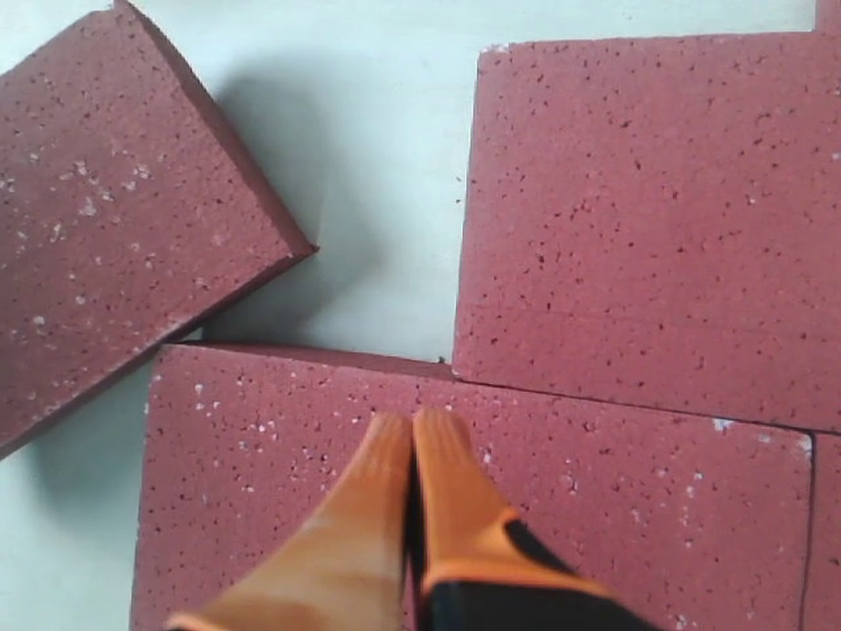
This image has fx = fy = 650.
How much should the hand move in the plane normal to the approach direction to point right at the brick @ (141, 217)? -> 3.9 inches left and 0.5 inches up
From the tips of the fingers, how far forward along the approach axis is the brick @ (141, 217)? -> about 5.2 inches
